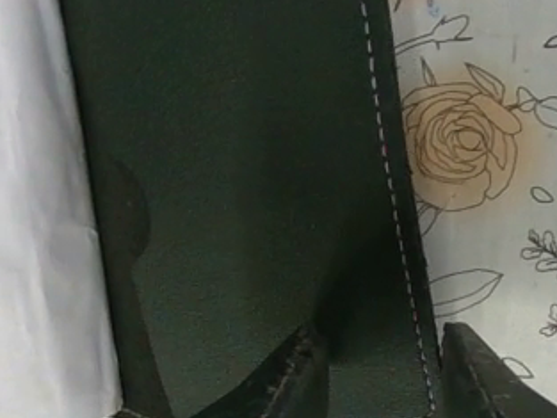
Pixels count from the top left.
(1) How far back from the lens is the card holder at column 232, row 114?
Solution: 15.7 centimetres, roughly.
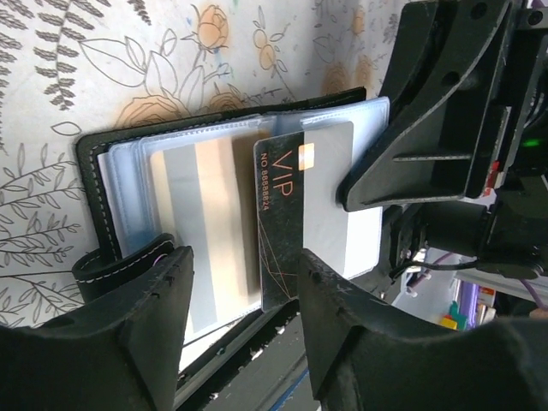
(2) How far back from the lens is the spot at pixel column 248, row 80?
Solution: 18.1 centimetres, roughly.
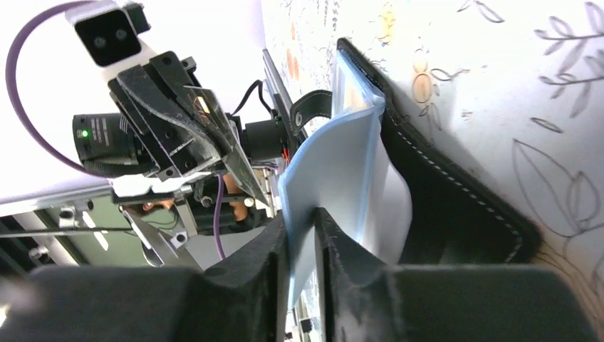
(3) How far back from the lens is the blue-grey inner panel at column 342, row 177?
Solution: 13.9 centimetres, roughly.
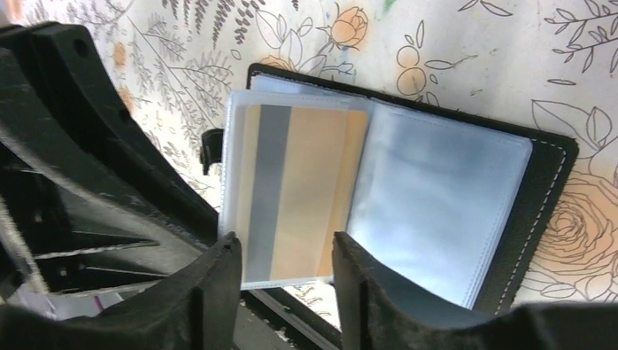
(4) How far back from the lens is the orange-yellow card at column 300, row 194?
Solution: 17.0 centimetres, roughly.
